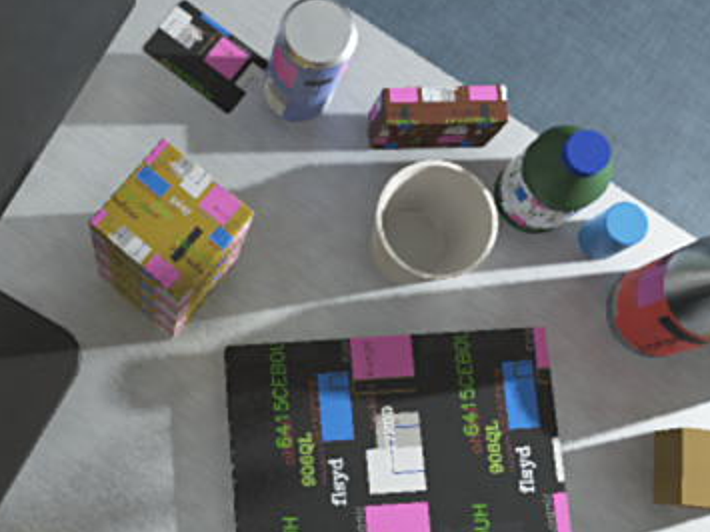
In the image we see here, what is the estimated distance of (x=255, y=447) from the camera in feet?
3.04

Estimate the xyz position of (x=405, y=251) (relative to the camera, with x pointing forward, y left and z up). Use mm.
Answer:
(986, -37, 12)

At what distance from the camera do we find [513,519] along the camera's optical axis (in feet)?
3.11

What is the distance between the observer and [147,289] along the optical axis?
32.22 inches

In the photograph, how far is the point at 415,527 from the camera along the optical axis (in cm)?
93.5

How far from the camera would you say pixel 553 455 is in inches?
37.77

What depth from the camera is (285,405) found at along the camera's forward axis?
3.068 feet

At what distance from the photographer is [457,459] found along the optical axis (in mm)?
948

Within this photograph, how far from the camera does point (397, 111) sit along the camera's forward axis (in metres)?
0.93

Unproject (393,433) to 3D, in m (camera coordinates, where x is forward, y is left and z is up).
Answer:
(0.944, -0.026, -0.119)

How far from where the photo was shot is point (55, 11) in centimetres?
66.1
